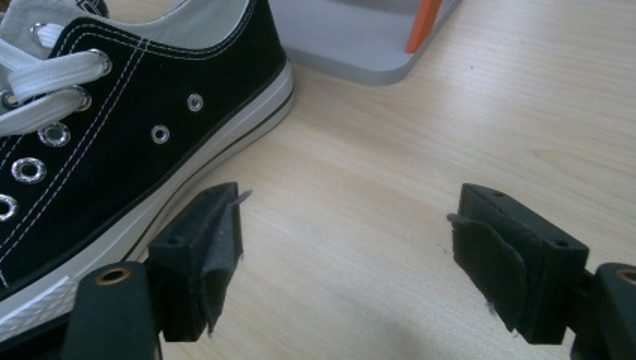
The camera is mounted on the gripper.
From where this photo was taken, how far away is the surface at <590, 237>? Depth: 15.7 centimetres.
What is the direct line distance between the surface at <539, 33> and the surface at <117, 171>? 31.6 centimetres
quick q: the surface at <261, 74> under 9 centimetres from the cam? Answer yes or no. no
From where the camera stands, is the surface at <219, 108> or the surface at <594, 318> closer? The surface at <594, 318> is closer.
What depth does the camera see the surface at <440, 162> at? Maybe 19.1 centimetres.
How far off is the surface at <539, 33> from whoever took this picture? 26.3 centimetres, roughly.
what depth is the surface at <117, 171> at Roughly 14.2 centimetres from the viewpoint.
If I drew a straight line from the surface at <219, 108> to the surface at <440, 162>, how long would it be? Around 12.8 centimetres, point to point.
